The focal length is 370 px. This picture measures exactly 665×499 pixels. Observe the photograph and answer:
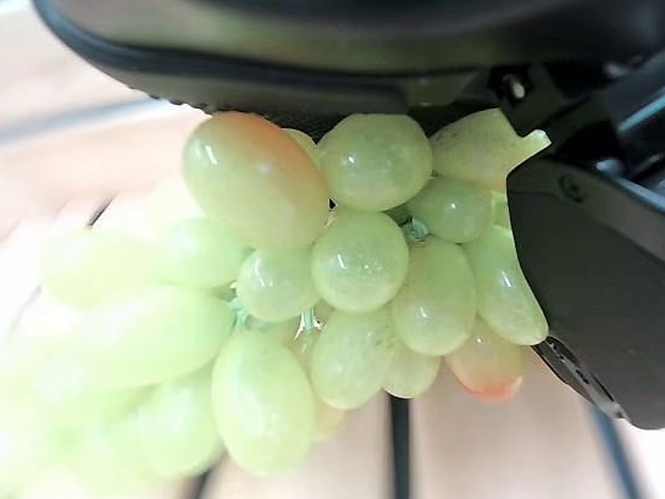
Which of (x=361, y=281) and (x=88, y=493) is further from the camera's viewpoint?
(x=88, y=493)

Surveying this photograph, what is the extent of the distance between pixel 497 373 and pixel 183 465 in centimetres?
8.1

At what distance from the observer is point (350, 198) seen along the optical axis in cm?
7.9

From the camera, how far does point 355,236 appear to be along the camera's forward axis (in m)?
0.079

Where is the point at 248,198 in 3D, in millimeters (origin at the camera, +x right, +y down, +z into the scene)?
(-16, -10, 71)

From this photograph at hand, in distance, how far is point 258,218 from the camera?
0.073 m

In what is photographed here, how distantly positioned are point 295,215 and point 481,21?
0.146 feet

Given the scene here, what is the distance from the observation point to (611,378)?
0.227ft

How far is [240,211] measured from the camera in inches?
2.86

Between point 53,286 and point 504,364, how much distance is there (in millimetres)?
112

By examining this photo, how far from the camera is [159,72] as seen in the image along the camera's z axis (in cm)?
6.1

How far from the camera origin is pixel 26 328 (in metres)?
0.141

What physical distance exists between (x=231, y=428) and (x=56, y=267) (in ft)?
0.180

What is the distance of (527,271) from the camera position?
7.6 cm

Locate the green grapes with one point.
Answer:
(349,276)

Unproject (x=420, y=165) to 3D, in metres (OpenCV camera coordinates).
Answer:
(0.019, -0.018, 0.078)

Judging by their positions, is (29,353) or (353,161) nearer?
(353,161)

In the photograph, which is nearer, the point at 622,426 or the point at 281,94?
the point at 281,94
